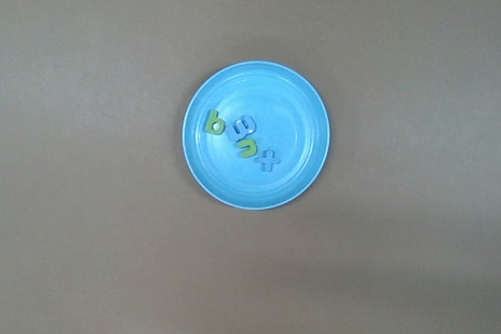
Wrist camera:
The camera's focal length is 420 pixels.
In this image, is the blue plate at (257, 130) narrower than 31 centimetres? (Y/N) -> Y
